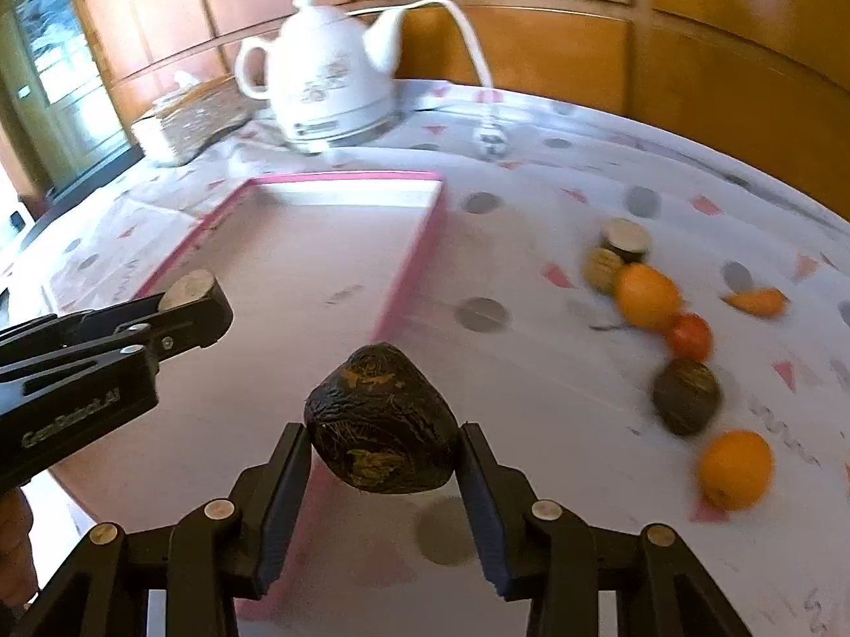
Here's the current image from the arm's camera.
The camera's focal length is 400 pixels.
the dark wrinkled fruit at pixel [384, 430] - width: 4 centimetres
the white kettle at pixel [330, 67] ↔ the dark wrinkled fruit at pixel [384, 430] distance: 40 centimetres
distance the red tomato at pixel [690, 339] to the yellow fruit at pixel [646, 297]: 4 centimetres
